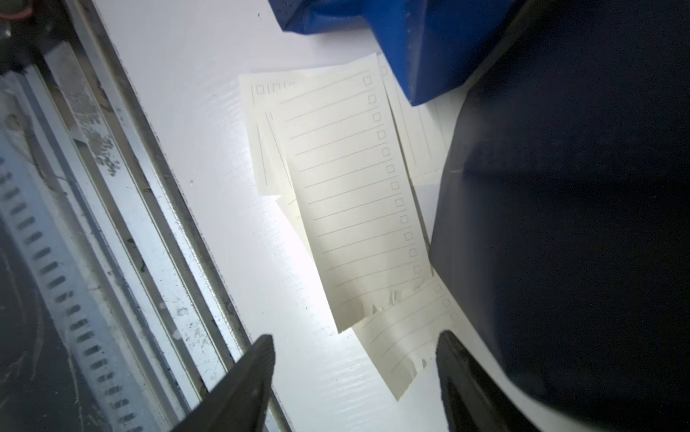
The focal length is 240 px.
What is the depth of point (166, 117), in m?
0.170
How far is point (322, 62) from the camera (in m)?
0.154
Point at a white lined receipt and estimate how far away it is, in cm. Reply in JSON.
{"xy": [331, 120], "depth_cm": 15.5}
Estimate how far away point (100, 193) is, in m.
0.178
